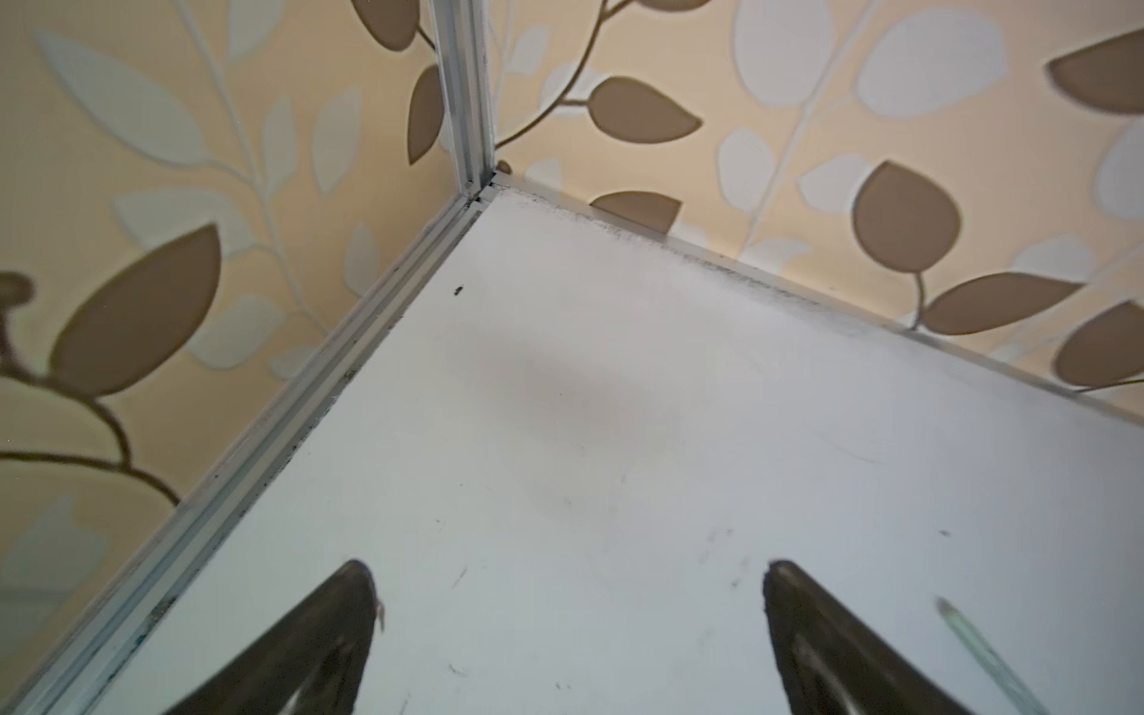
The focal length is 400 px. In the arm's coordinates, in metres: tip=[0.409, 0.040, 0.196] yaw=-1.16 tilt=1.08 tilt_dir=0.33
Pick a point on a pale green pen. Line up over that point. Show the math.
Pale green pen: at (1015, 689)
Going straight down, the gripper lands at: (530, 623)
Offset right in the picture ≈ 0.306 m
Offset up in the picture ≈ -0.033 m
Picture right, in the arm's axes = (cos(yaw), sin(yaw)) = (cos(-1.16), sin(-1.16)) = (0.399, -0.917)
Picture up, in the arm's axes = (-sin(yaw), cos(yaw)) = (0.917, 0.399)
Move = offset right × picture right + offset up × picture up = 0.306 × (0.399, -0.917) + (-0.033) × (0.917, 0.399) = (0.092, -0.294) m
Target = tip + move = (0.409, 0.040) + (0.092, -0.294) = (0.501, -0.254) m
Length of the move = √(0.092² + (-0.294)²) = 0.308 m
Lined up to begin with (within 0.02 m)? 0.308 ≥ 0.02, so no
